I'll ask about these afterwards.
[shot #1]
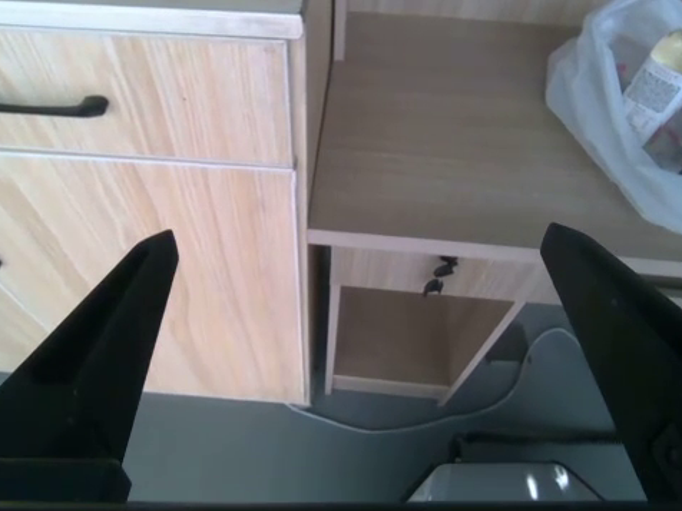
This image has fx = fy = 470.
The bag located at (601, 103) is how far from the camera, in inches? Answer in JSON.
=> {"answer_in": 22.3}
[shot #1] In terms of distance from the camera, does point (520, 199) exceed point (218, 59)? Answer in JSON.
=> {"answer": true}
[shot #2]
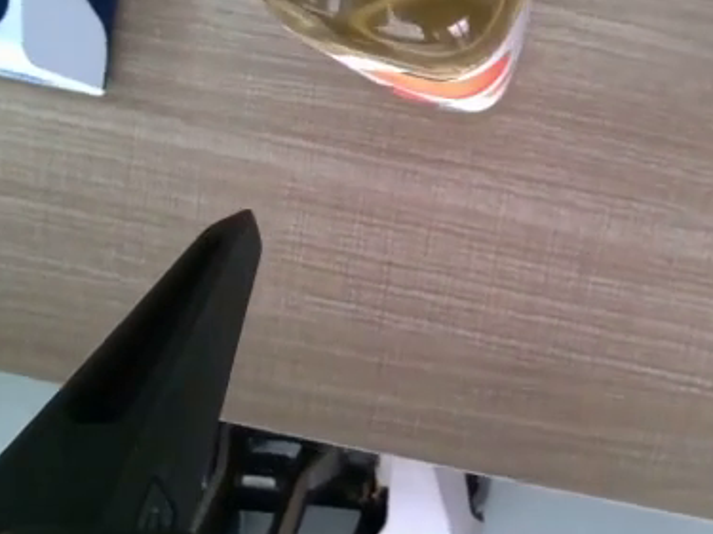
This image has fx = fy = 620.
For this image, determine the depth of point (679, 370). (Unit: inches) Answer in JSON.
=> {"answer_in": 8.8}
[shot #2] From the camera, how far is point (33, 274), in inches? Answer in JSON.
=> {"answer_in": 11.3}
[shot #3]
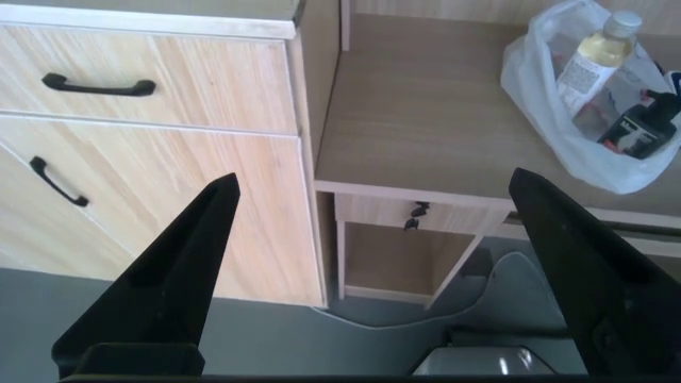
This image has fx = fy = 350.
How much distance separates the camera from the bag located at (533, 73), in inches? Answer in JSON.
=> {"answer_in": 21.3}
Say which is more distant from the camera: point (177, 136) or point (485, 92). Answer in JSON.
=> {"answer": "point (485, 92)"}
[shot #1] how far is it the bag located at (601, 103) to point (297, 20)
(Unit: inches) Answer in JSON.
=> {"answer_in": 16.3}
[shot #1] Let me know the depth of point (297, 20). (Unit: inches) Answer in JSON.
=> {"answer_in": 12.2}
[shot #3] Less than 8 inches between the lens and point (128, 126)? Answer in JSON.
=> {"answer": false}
